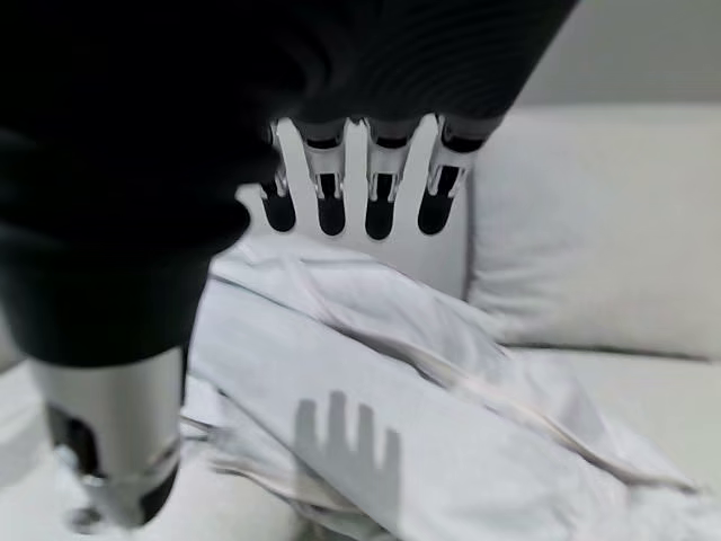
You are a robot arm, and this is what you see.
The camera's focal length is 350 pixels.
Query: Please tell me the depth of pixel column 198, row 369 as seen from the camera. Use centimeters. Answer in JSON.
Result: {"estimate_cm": 33.3}
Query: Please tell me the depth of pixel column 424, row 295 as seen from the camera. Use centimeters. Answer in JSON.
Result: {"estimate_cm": 36.6}
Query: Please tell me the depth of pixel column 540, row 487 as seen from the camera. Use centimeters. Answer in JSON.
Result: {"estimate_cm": 28.1}
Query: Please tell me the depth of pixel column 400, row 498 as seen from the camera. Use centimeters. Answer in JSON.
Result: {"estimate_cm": 26.4}
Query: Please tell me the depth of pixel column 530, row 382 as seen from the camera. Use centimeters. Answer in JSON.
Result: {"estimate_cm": 35.4}
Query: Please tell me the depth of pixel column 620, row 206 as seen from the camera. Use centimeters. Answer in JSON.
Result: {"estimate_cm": 48.6}
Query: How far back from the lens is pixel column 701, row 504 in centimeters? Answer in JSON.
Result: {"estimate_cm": 29.4}
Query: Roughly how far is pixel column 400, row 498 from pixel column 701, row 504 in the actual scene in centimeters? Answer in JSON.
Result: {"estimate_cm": 26.5}
